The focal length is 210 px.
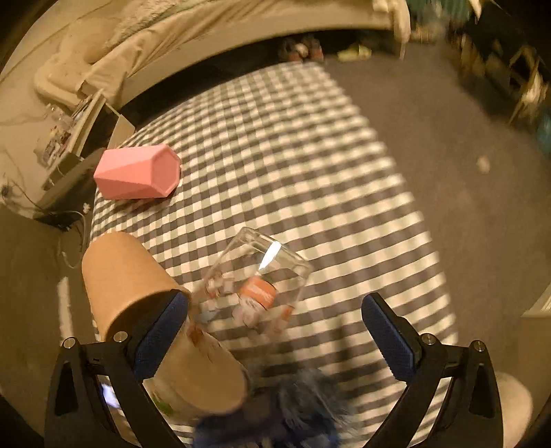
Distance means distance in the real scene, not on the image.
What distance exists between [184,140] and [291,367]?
26.6 cm

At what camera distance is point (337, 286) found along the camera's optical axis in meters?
0.152

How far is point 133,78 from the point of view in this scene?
2.384ft

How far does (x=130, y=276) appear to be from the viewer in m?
0.112

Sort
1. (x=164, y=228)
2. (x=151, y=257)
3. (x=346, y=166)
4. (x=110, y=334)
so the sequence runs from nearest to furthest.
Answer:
(x=110, y=334) < (x=151, y=257) < (x=346, y=166) < (x=164, y=228)

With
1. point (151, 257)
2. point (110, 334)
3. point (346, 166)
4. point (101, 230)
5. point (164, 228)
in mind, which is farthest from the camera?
point (101, 230)

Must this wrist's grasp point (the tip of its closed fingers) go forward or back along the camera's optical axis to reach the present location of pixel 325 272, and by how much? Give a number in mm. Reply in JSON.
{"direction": "forward", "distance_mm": 28}

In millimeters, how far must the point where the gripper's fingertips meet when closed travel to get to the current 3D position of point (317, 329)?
51

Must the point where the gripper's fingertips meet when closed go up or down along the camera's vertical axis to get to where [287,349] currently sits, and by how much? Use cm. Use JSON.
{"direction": "down", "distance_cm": 5.5}

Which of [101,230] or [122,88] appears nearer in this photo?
[101,230]

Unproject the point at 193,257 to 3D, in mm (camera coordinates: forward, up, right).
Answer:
(183, -24, -75)

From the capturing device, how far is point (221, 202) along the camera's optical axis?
0.632 feet

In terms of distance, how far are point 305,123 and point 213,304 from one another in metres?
0.196

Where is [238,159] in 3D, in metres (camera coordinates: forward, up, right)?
(0.202, 0.072, -0.038)

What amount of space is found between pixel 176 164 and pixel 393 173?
0.709 feet

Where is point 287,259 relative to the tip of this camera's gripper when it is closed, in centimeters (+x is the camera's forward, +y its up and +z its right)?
(3.6, 1.5, 0.8)

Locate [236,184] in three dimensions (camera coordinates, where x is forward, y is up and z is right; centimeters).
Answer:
(19.5, 4.5, -3.7)

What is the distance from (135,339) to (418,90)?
1.177 feet

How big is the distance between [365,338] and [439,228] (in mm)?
113

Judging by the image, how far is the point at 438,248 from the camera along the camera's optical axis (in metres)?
0.142

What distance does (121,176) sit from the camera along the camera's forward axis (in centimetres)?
16.8

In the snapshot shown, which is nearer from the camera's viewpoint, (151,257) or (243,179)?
(151,257)

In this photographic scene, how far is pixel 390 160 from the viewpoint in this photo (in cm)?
17.1

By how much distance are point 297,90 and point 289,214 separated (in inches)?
6.43

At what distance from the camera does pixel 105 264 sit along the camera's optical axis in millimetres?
115

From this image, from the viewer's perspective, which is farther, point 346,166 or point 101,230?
point 101,230

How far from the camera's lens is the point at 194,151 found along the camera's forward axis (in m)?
0.219
